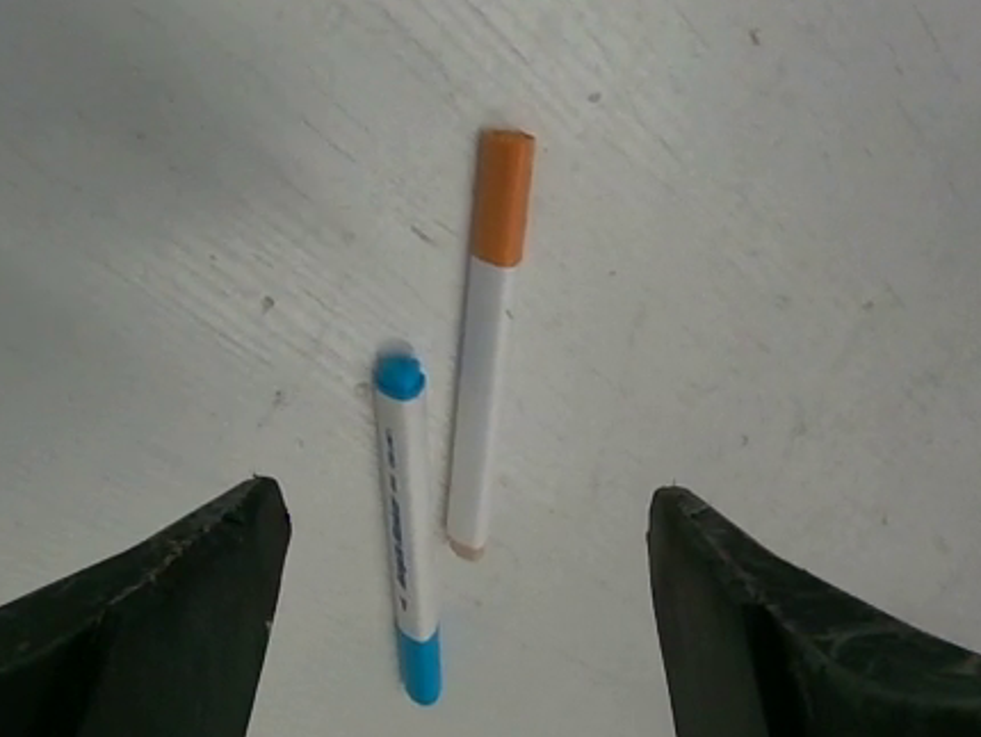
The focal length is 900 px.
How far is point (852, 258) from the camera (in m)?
0.261
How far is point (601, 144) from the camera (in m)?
0.221
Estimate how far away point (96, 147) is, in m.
0.188
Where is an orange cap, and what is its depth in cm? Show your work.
Pixel: (503, 167)
Opposite edges: (495, 263), (508, 131)
Span in the image = sqrt((508 - 495)^2 + (263 - 131)^2) = 133 px
Physical span: about 3.1 cm
Depth = focal length * physical span / span in the image = 900 * 3.1 / 133 = 21.0 cm
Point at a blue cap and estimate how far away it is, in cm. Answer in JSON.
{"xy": [416, 655], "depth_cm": 27.8}
